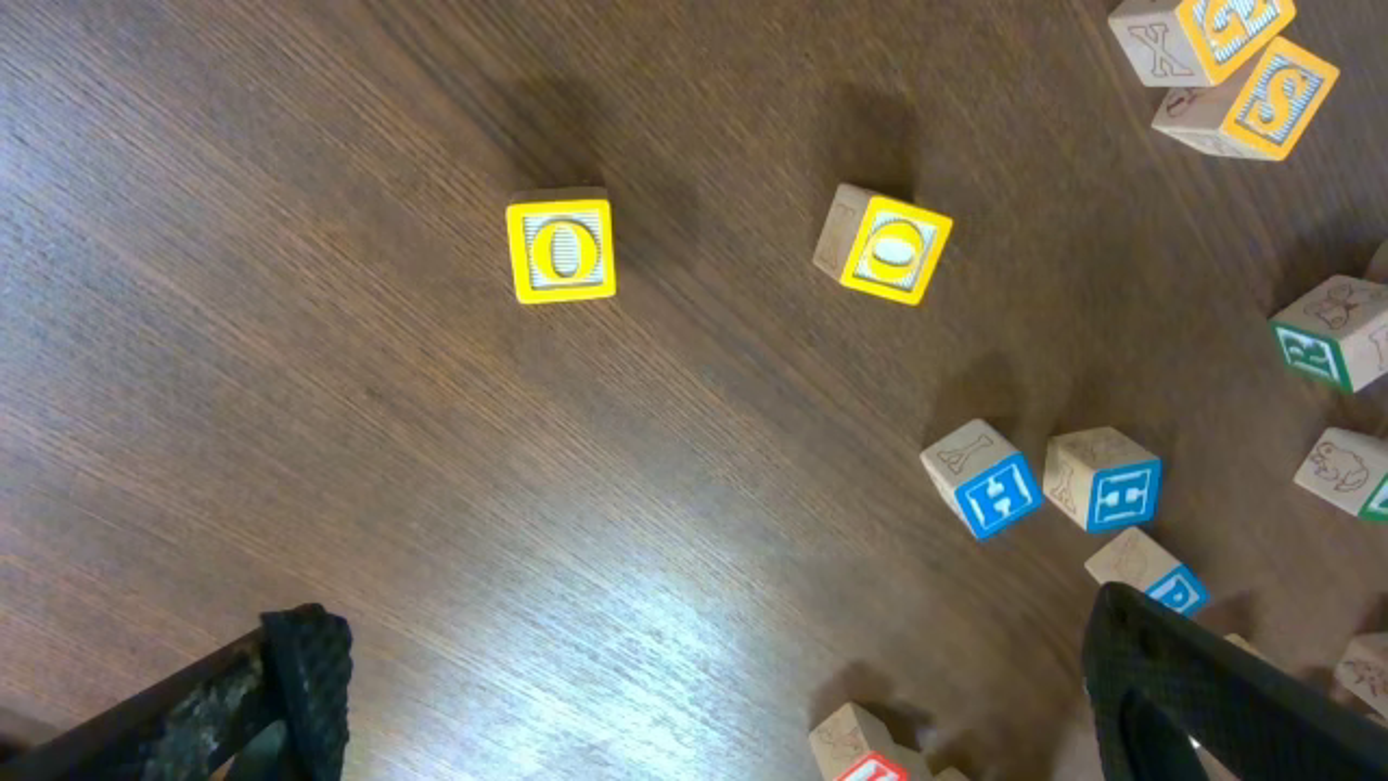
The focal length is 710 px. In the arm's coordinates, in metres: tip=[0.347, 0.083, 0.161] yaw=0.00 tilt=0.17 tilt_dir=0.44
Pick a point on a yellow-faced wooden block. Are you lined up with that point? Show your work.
Yellow-faced wooden block: pixel (1187, 40)
Going straight down, the gripper lands at: (620, 307)
Error right in the picture ≈ 0.173 m
Error up in the picture ≈ 0.089 m
Picture right, in the arm's axes = (cos(yaw), sin(yaw)) = (cos(0.00), sin(0.00)) = (1.000, 0.000)
Picture up, in the arm's axes = (-sin(yaw), cos(yaw)) = (0.000, 1.000)
Move = error right × picture right + error up × picture up = 0.173 × (1.000, 0.000) + 0.089 × (0.000, 1.000) = (0.173, 0.089) m
Target = tip + move = (0.347, 0.083) + (0.173, 0.089) = (0.520, 0.172) m
Distance to move = √(0.173² + 0.089²) = 0.195 m
Lined up (within 0.02 m)? 0.195 ≥ 0.02, so no
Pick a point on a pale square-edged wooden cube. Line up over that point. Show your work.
Pale square-edged wooden cube: pixel (1100, 480)
Going straight down, the gripper lands at: (620, 307)
Error right in the picture ≈ 0.186 m
Error up in the picture ≈ -0.068 m
Picture right, in the arm's axes = (cos(yaw), sin(yaw)) = (cos(0.00), sin(0.00)) = (1.000, 0.000)
Picture up, in the arm's axes = (-sin(yaw), cos(yaw)) = (0.000, 1.000)
Move = error right × picture right + error up × picture up = 0.186 × (1.000, 0.000) + (-0.068) × (0.000, 1.000) = (0.186, -0.068) m
Target = tip + move = (0.347, 0.083) + (0.186, -0.068) = (0.533, 0.015) m
Distance to move = √(0.186² + (-0.068)²) = 0.198 m
Already lined up (within 0.02 m)? 0.198 ≥ 0.02, so no
